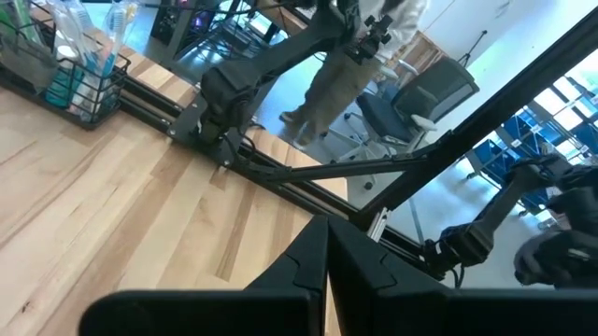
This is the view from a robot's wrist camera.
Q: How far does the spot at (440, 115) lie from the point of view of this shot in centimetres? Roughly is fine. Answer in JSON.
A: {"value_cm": 262}
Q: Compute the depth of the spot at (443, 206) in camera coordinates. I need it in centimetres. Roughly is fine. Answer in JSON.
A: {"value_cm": 325}
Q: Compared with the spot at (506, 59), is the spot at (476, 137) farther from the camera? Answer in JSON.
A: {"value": false}
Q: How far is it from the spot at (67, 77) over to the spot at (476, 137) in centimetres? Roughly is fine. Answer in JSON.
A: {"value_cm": 61}
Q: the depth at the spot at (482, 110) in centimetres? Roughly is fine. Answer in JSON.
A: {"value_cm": 48}
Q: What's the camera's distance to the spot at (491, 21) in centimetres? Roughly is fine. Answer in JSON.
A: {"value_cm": 379}
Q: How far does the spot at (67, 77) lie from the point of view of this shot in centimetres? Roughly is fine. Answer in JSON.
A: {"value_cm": 40}
